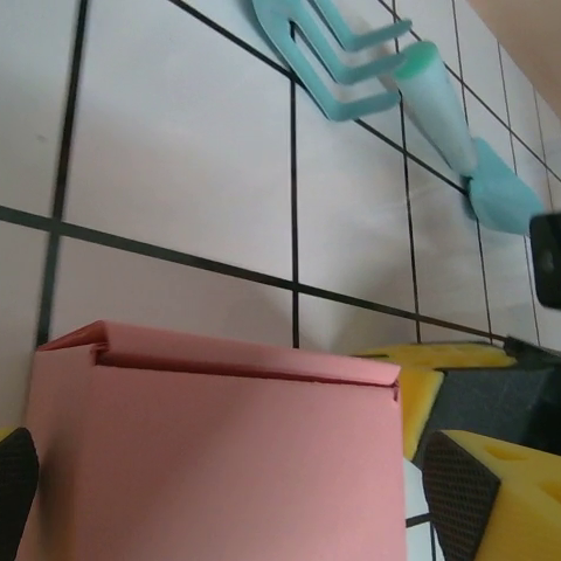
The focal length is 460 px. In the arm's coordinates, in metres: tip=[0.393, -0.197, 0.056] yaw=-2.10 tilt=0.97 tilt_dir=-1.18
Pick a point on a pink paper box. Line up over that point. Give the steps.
Pink paper box: pixel (213, 456)
Going straight down, the gripper lands at: (209, 449)
Error right in the picture ≈ 0.002 m
Error up in the picture ≈ -0.001 m
Picture right, in the arm's axes = (cos(yaw), sin(yaw)) = (cos(-2.10), sin(-2.10)) = (-0.505, -0.863)
Picture up, in the arm's axes = (-sin(yaw), cos(yaw)) = (0.863, -0.505)
Move = error right · picture right + error up · picture up = 0.002 · (-0.505, -0.863) + (-0.001) · (0.863, -0.505) = (-0.002, -0.001) m
Target = tip + move = (0.393, -0.197) + (-0.002, -0.001) = (0.391, -0.198) m
Distance to move = √((-0.002)² + (-0.001)²) = 0.002 m
Lined up before moving (within 0.02 m)? 0.002 < 0.02, so yes
